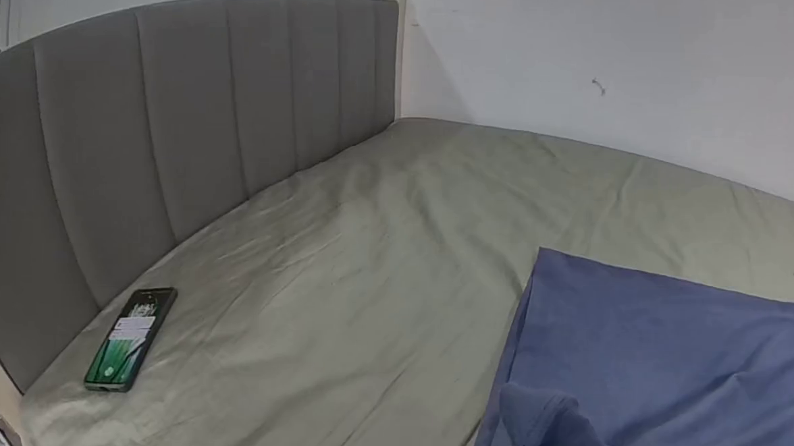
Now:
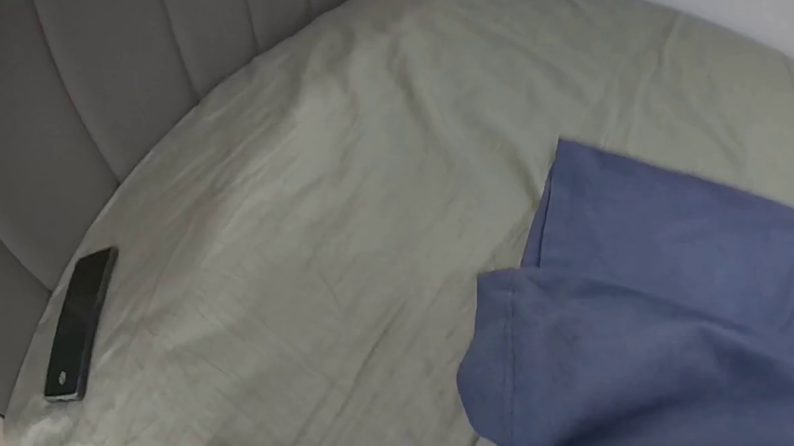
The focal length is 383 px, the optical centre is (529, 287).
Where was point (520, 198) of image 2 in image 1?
[508, 292]
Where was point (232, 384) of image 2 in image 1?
[282, 394]
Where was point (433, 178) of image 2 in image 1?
[445, 276]
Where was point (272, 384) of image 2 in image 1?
[317, 396]
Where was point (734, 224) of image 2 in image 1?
[670, 308]
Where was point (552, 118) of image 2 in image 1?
[532, 240]
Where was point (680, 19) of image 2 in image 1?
[640, 163]
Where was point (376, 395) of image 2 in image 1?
[399, 406]
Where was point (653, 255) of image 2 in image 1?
[604, 328]
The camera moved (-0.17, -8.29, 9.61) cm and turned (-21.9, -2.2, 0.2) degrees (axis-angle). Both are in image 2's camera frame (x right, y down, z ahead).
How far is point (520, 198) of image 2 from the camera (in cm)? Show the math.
Same point in image 1: (508, 292)
Lens distortion: small
With the camera's turn undone = (508, 292) rotated by (21.9, 2.2, -0.2) degrees = (522, 139)
Disparity in y = 139 − 198 = -59 px
Pixels from centre = 139 − 287 = -148 px
Depth = (focal length × move down − pixels from centre × move ahead) / disparity = (383 × (-8.29) − (-148) × 9.61) / (-59) = (-3175.07 − (-1422.28)) / (-59) = -1752.79 / (-59) = 29.7 cm
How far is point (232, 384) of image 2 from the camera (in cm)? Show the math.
Same point in image 1: (282, 394)
Lens distortion: too large to triangulate
Depth ≈ 19.9 cm
